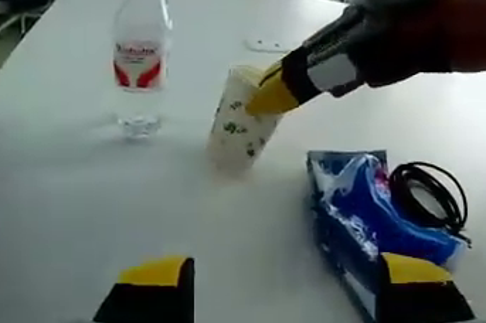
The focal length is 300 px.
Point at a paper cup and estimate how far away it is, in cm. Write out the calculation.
Location: (240, 136)
Endpoints: (215, 111), (273, 130)
Apparent size = sqrt((273 - 215)^2 + (130 - 111)^2) = 61 px
Physical size ≈ 5.6 cm
Depth = focal length * physical size / apparent size = 300 * 5.6 / 61 = 27.5 cm
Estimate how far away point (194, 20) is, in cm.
59.0
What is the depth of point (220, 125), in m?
0.27
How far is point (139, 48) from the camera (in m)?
0.22
